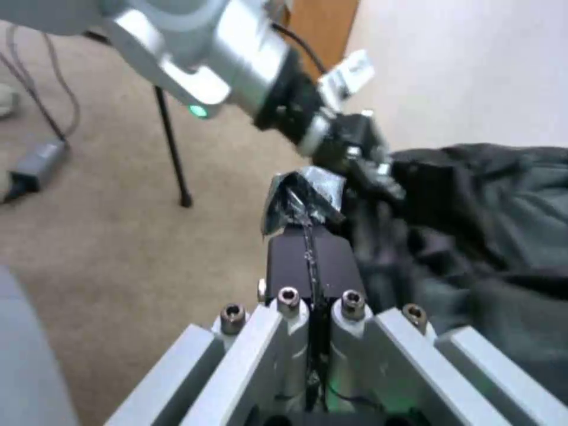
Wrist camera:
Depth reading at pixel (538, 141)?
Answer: Around 53.9 centimeters
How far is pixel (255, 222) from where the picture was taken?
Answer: Around 80.4 centimeters
